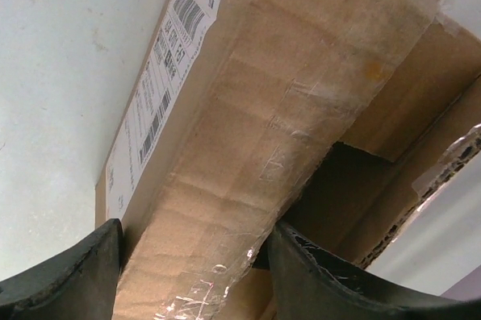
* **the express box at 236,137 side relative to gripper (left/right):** Right.
